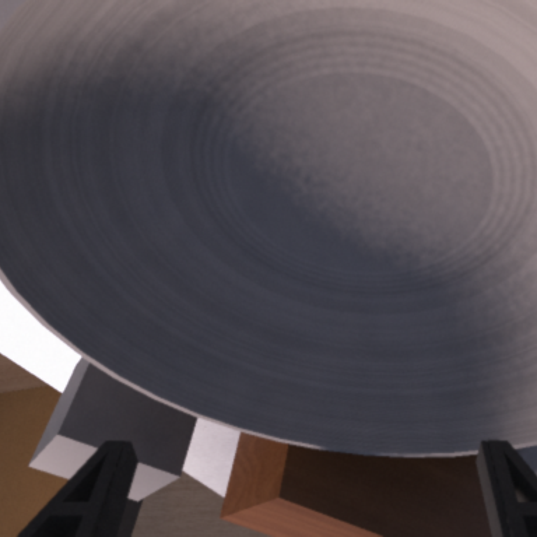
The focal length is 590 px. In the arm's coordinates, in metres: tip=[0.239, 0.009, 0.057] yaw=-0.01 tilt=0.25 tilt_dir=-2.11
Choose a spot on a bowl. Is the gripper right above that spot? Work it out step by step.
Bowl: at (347, 209)
Where the gripper would land: (348, 196)
Gap right in the picture ~ -0.001 m
Gap up in the picture ~ -0.005 m
Picture right, in the arm's axes = (cos(yaw), sin(yaw)) = (cos(-0.01), sin(-0.01)) = (1.000, -0.010)
Picture up, in the arm's axes = (-sin(yaw), cos(yaw)) = (0.010, 1.000)
Move = gap right * picture right + gap up * picture up = -0.001 * (1.000, -0.010) + (-0.005) * (0.010, 1.000) = (-0.001, -0.005) m
Target = tip + move = (0.239, 0.009) + (-0.001, -0.005) = (0.238, 0.004) m
Length of the move = sqrt((-0.001)**2 + (-0.005)**2) = 0.005 m
Lined up (within 0.02 m)? 0.005 < 0.02, so yes
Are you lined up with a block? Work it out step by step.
Block: at (351, 492)
Where the gripper would land: (348, 196)
Gap right in the picture ~ 0.009 m
Gap up in the picture ~ -0.124 m
Picture right, in the arm's axes = (cos(yaw), sin(yaw)) = (cos(-0.01), sin(-0.01)) = (1.000, -0.010)
Picture up, in the arm's axes = (-sin(yaw), cos(yaw)) = (0.010, 1.000)
Move = gap right * picture right + gap up * picture up = 0.009 * (1.000, -0.010) + (-0.124) * (0.010, 1.000) = (0.008, -0.124) m
Target = tip + move = (0.239, 0.009) + (0.008, -0.124) = (0.247, -0.115) m
Length of the move = sqrt(0.008**2 + (-0.124)**2) = 0.124 m
Lined up (within 0.02 m)? 0.124 >= 0.02, so no
